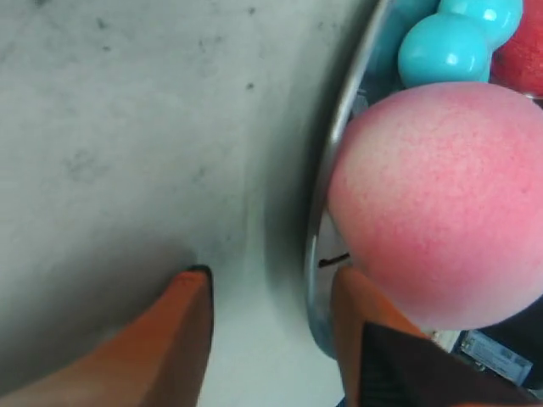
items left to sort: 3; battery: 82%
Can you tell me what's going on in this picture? A close-up view shows two orange and black gripper fingers near a metal-rimmed container holding a pink, peach-like object and some shiny turquoise balls, beside a speckled grey surface.
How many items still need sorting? 3 items
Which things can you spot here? Gripper fingers, a pink peach-like object, turquoise balls, something red, a metal rim, a grey surface
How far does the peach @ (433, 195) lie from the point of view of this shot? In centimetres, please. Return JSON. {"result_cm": 10.8}
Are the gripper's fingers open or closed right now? Open
